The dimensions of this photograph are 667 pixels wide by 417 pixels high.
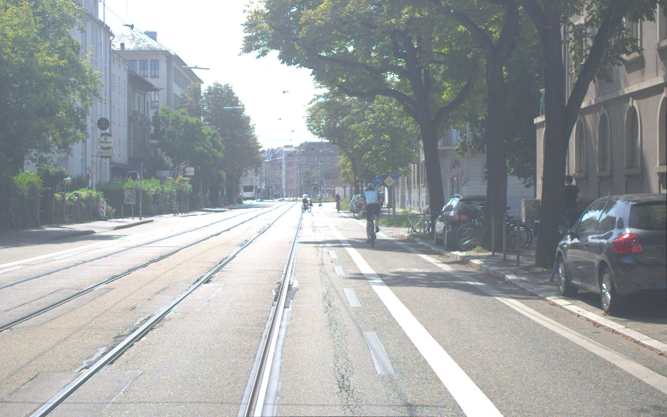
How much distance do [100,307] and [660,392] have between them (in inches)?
335

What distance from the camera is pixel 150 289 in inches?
727

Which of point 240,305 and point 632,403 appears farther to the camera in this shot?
point 240,305

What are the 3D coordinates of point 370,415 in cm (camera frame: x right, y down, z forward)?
(27, 145, 825)

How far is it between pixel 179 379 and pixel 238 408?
132 centimetres

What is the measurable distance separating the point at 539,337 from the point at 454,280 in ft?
27.2

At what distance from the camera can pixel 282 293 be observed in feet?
59.3

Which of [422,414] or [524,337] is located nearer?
[422,414]

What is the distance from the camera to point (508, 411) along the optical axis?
8544 mm

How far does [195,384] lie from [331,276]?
40.8 ft

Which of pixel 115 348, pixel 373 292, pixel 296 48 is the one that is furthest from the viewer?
pixel 296 48

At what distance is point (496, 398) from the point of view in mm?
9027

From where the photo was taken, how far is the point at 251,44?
1660 inches

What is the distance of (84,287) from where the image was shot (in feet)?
63.1

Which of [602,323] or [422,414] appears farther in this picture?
[602,323]

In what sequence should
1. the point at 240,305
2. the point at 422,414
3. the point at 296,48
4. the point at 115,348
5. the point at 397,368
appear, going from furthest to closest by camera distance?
the point at 296,48
the point at 240,305
the point at 115,348
the point at 397,368
the point at 422,414

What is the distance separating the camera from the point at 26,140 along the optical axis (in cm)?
4319

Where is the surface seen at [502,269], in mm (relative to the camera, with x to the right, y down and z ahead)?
(3336, 1260, 23181)

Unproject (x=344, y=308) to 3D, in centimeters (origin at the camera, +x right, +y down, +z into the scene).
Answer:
(18, 138, 1591)

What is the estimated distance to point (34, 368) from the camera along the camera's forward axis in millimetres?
10304

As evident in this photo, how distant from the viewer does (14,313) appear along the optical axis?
49.6ft

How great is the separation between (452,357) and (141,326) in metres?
4.19

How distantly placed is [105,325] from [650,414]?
23.1ft
